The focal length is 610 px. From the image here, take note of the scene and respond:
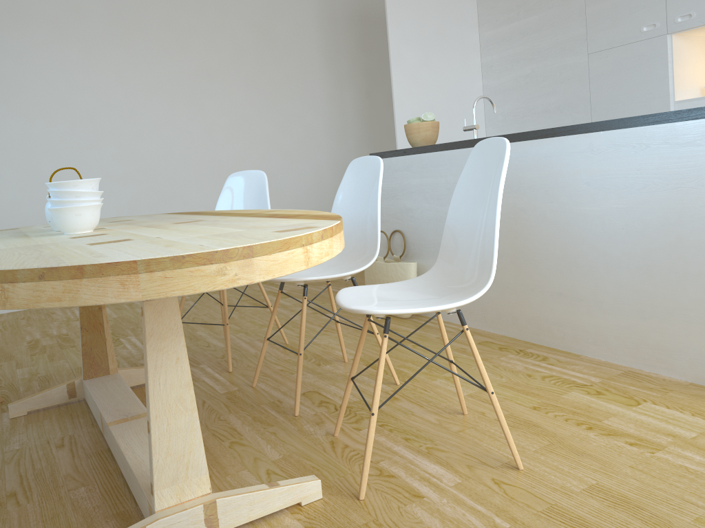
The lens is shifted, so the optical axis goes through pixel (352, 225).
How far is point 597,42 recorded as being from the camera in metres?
4.34

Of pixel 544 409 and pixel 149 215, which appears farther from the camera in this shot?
pixel 149 215

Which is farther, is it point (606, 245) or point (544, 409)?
point (606, 245)

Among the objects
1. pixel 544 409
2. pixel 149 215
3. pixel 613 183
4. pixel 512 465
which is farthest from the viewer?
pixel 149 215

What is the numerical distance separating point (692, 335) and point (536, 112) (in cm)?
306

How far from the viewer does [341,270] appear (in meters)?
2.43

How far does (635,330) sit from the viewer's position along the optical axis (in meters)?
2.30

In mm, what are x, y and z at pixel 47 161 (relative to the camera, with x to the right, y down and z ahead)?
(-2419, -512, 4839)

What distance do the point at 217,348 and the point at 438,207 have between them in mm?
1367

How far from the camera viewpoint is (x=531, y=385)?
7.36 feet

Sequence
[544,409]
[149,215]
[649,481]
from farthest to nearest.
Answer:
1. [149,215]
2. [544,409]
3. [649,481]

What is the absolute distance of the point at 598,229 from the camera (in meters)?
2.39

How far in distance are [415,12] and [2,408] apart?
4.01 m

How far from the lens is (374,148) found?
6.41 m

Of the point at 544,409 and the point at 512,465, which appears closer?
the point at 512,465

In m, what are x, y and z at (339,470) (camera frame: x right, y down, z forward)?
(-0.04, 0.69, 1.72)

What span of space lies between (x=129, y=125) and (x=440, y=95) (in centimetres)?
264

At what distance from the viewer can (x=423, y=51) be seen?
16.5 ft

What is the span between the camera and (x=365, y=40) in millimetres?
6314

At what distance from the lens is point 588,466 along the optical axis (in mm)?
1624

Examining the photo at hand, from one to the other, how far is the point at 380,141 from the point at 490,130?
1.43m

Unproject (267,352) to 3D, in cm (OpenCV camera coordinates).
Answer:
(-42, 62, 299)

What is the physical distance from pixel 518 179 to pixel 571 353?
780mm
